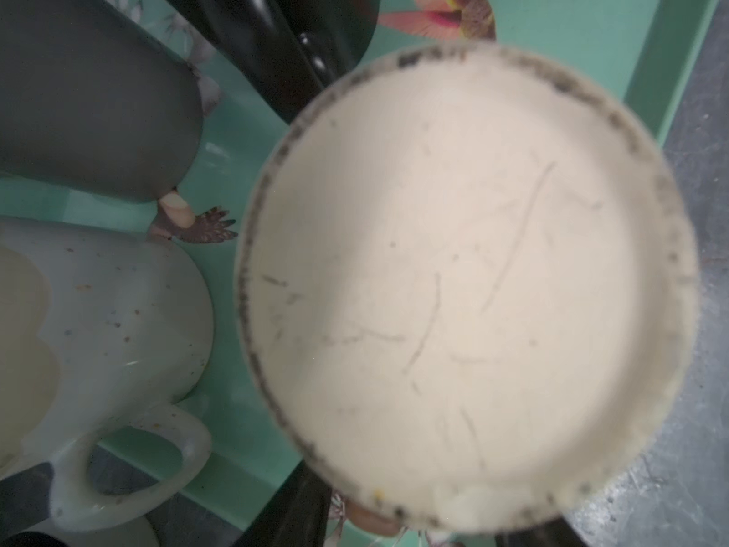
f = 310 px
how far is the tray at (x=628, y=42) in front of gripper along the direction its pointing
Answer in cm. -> ~9.1 centimeters
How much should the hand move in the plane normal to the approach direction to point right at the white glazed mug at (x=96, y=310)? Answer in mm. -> Left by 111 millimeters; up by 29 millimeters
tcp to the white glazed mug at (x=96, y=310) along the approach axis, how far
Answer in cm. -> ~3.2 centimeters
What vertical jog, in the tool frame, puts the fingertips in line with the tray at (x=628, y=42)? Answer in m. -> Up by 0.113 meters
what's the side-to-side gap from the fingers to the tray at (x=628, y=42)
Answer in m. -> Right by 0.092 meters
